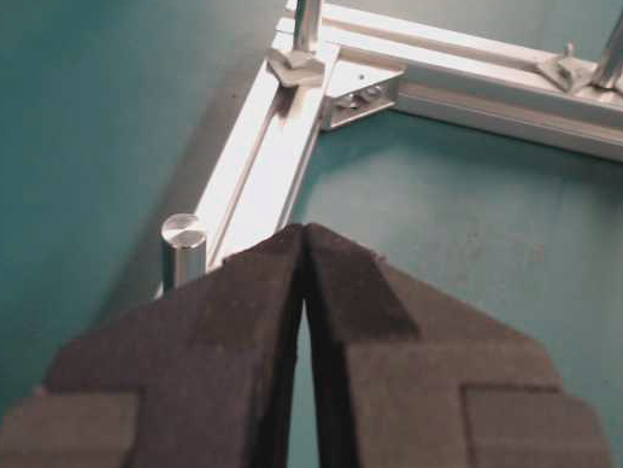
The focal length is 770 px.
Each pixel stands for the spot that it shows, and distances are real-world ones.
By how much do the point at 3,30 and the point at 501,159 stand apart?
251mm

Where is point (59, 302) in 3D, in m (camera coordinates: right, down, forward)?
(-0.036, 0.010, 0.107)

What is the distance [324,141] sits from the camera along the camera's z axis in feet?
1.131

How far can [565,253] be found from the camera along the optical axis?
31.7 cm

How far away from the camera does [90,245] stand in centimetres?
29.0

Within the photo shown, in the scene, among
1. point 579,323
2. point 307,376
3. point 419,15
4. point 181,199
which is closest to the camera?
point 579,323

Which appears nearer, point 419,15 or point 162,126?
point 162,126

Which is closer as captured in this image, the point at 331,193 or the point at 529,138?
the point at 331,193

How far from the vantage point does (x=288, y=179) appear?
0.939 feet

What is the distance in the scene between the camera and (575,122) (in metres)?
0.349

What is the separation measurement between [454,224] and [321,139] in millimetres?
72

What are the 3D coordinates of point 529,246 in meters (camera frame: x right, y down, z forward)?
(0.089, 0.005, 0.317)

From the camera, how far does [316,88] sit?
0.325 m

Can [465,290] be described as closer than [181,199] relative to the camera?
Yes

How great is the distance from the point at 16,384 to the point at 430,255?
9.04 inches

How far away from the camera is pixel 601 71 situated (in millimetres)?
336

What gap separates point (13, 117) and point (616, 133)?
0.881 ft

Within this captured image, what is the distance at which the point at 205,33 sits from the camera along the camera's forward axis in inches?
15.37

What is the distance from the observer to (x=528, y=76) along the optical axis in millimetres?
342

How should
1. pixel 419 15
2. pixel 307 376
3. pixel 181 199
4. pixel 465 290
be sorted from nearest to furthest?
pixel 465 290 < pixel 307 376 < pixel 181 199 < pixel 419 15

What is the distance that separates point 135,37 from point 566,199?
0.221 meters

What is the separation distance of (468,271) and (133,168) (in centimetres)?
20.6

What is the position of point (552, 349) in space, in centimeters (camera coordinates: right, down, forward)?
(3.4, 1.6, 10.9)
